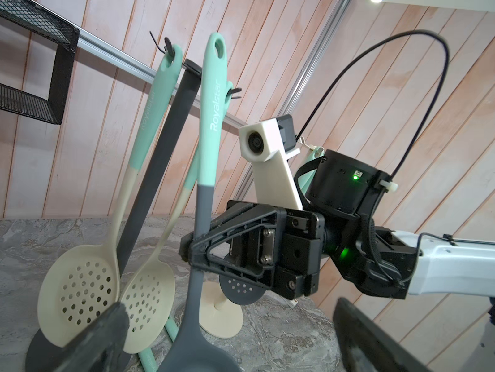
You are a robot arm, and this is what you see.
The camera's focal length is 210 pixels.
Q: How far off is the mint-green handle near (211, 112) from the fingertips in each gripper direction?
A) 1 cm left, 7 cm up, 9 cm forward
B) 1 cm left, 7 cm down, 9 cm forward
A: A)
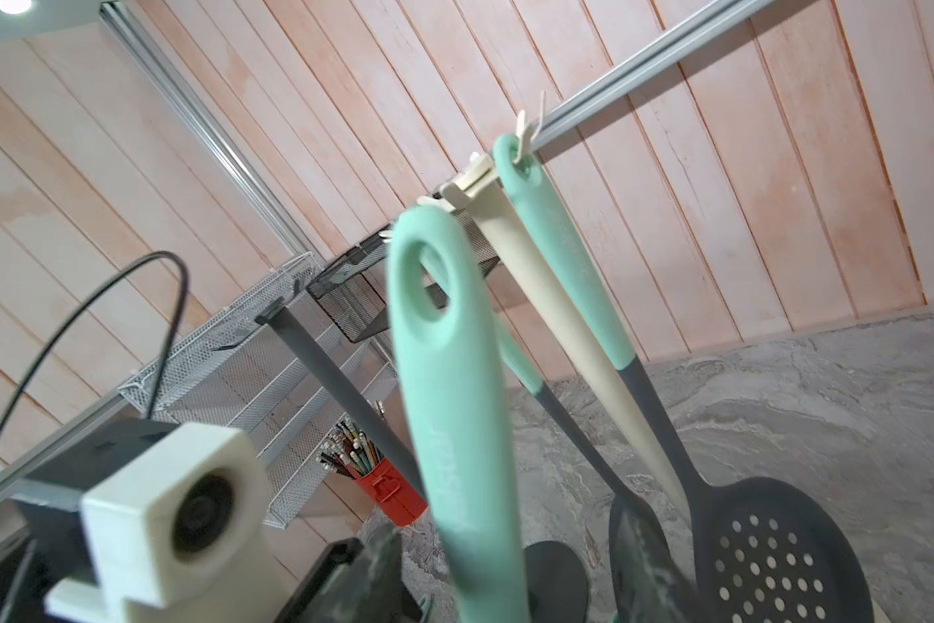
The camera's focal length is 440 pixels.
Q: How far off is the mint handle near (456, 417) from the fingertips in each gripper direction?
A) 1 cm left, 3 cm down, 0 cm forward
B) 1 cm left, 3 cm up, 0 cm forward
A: B)
